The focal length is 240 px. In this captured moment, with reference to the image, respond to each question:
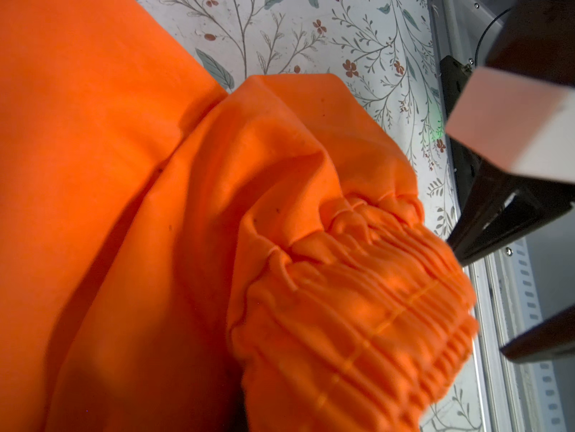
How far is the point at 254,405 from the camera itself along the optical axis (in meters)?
0.06

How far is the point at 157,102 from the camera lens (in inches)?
4.29

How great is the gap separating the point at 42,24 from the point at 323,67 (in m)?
0.19

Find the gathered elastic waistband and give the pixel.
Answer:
[359,317]

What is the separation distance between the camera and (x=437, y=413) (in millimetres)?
182

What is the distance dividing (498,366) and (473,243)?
0.16m

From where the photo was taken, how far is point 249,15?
0.622 ft

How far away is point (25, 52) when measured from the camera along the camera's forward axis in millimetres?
87

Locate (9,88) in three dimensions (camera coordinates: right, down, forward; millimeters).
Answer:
(-101, -43, 82)

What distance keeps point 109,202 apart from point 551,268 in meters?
0.47

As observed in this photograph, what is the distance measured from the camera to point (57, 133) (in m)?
0.09

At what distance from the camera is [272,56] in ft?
0.63

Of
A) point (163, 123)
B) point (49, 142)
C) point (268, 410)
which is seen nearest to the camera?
point (268, 410)

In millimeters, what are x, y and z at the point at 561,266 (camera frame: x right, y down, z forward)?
(360, 63, 337)

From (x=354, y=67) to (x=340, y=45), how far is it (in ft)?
0.08

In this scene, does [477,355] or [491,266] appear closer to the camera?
[477,355]

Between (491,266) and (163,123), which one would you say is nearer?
(163,123)

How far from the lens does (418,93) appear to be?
0.28 m
